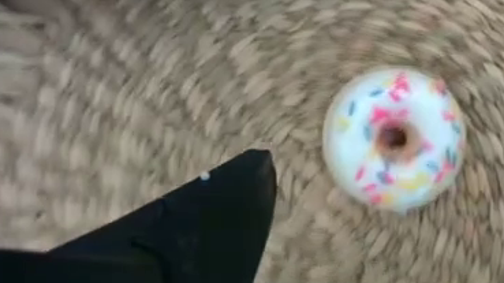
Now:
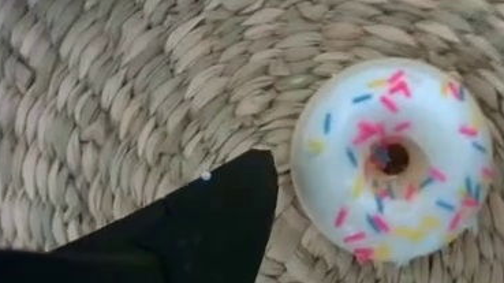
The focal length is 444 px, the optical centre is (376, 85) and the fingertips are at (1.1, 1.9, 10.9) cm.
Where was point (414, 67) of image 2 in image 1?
[411, 74]
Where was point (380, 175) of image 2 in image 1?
[387, 147]
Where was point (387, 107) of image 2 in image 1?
[393, 99]
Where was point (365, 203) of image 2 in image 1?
[376, 165]
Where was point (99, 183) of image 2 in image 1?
[176, 155]
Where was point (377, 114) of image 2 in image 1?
[386, 103]
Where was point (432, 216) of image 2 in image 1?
[423, 174]
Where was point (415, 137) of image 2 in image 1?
[412, 120]
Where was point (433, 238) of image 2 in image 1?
[424, 190]
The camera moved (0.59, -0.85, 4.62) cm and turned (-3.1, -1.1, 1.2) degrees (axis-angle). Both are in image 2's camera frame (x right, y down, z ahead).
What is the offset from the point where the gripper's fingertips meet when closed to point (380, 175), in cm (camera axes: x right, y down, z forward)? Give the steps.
In image 1: (387, 147)
Lens distortion: small
Without the rotation = (387, 147) rotated by (3.1, 1.1, -1.2) degrees = (396, 122)
Disparity in y = 122 - 175 = -53 px
Pixels from centre = 122 - 85 = 37 px
Depth = (focal length * move down - pixels from centre * move ahead) / disparity = (444 * (-0.85) - 37 * 4.62) / (-53) = (-377.4 - 170.94) / (-53) = -548.34 / (-53) = 10.3 cm
Right of the camera = (x - centre x) * depth / focal length = (380 - 376) * 10.3 / 444 = 0.1 cm
Down from the camera = (y - centre y) * depth / focal length = (175 - 85) * 10.3 / 444 = 2.1 cm
Offset = (right, down, depth) - fingertips = (0.1, 2.1, 10.3) - (1.1, 1.9, 10.9) = (-1.0, 0.2, -0.6) cm
If I closed now, would that point be between the fingertips? yes
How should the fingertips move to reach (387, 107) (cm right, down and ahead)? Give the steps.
In image 1: (393, 99)
Lens distortion: small
Without the rotation = (393, 99) rotated by (3.1, 1.1, -1.2) degrees = (402, 75)
Disparity in y = 75 - 107 = -32 px
Pixels from centre = 75 - 85 = -10 px
Depth = (focal length * move down - pixels from centre * move ahead) / disparity = (444 * (-0.85) - (-10) * 4.62) / (-32) = (-377.4 - (-46.2)) / (-32) = -331.2 / (-32) = 10.3 cm
Right of the camera = (x - centre x) * depth / focal length = (387 - 376) * 10.3 / 444 = 0.3 cm
Down from the camera = (y - centre y) * depth / focal length = (107 - 85) * 10.3 / 444 = 0.5 cm
Offset = (right, down, depth) - fingertips = (0.3, 0.5, 10.3) - (1.1, 1.9, 10.9) = (-0.8, -1.4, -0.6) cm
If I closed now, would that point be between the fingertips? maybe
